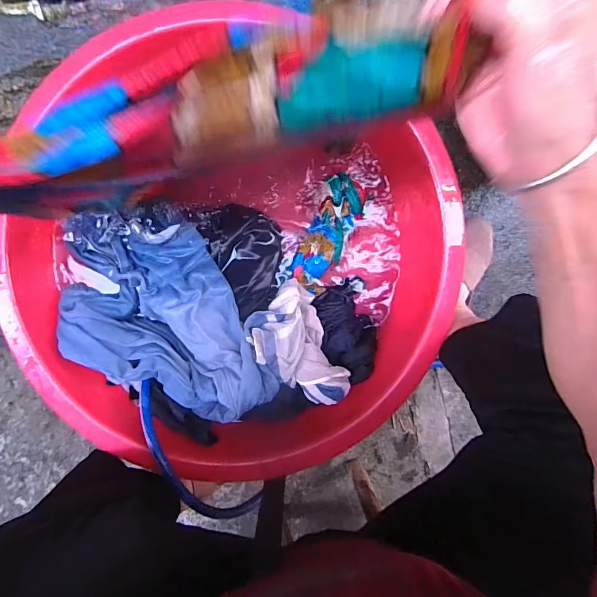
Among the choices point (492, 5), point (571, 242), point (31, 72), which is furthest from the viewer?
point (31, 72)

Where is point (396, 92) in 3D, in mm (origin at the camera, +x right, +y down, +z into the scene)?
(58, -126, 232)

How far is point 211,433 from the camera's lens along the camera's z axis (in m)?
0.58

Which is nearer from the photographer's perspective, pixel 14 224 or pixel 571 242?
pixel 571 242

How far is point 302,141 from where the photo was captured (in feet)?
2.05

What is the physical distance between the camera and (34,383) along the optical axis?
50.7 centimetres

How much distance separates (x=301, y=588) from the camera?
0.31 m

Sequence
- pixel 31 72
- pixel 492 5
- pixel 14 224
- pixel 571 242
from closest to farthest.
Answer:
pixel 492 5 < pixel 571 242 < pixel 14 224 < pixel 31 72

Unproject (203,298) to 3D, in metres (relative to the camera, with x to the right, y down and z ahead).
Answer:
(-0.148, -0.001, 0.565)

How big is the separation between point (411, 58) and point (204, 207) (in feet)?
1.50

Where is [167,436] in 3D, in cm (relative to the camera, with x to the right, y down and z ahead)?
(-20.2, 20.9, 56.4)

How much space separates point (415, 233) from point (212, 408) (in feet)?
1.45

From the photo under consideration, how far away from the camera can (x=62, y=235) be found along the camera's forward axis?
592mm

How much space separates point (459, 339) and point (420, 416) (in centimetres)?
25.7

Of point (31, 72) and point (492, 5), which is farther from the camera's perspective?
point (31, 72)

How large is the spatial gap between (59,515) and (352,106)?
532mm

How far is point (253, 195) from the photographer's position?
0.63 m

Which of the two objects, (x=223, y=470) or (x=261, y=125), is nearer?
(x=261, y=125)

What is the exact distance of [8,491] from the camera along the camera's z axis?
668 mm

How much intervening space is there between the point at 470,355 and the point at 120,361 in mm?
498

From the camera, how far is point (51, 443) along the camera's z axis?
2.218 ft

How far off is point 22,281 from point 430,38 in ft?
1.92

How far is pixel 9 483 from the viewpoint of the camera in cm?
66.8
